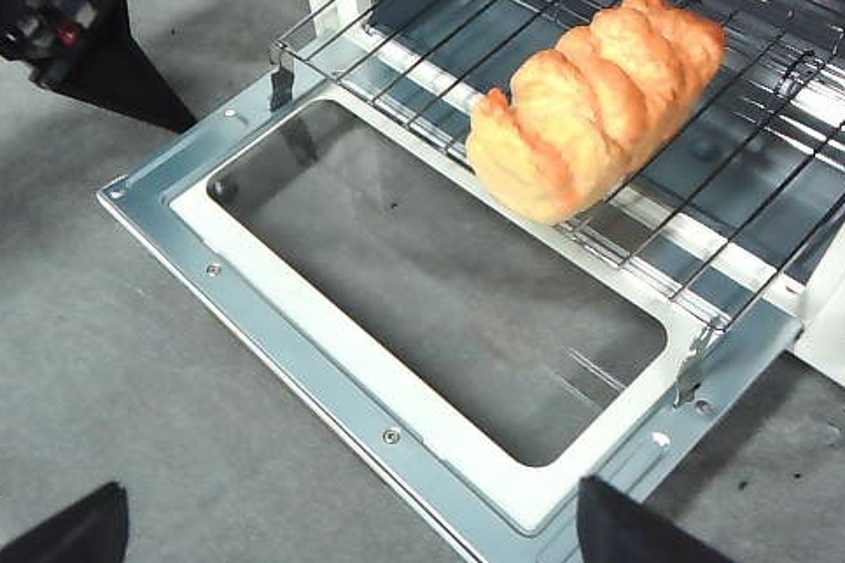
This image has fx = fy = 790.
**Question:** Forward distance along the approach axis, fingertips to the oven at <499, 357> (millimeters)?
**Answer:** About 236 mm

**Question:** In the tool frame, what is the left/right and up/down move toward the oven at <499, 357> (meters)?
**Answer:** Right: 0.070 m; down: 0.082 m

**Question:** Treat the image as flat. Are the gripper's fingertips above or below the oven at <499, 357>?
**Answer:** Below

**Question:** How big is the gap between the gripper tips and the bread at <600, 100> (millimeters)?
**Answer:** About 225 mm

